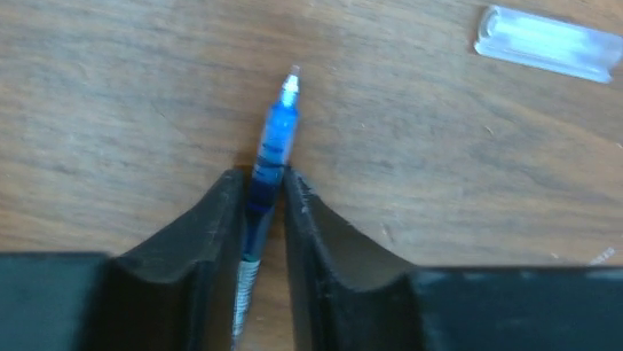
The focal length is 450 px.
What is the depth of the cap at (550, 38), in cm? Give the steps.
True span ≈ 1.5 cm
Opposite edges: (543, 69), (555, 20)
Span in pixels = √((555 - 543)² + (69 - 20)²) = 50 px
Distance = focal length · true span / span in pixels = 450 · 1.5 / 50 = 13.5 cm
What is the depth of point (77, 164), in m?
0.151
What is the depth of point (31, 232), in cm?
15.7
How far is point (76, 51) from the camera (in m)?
0.142
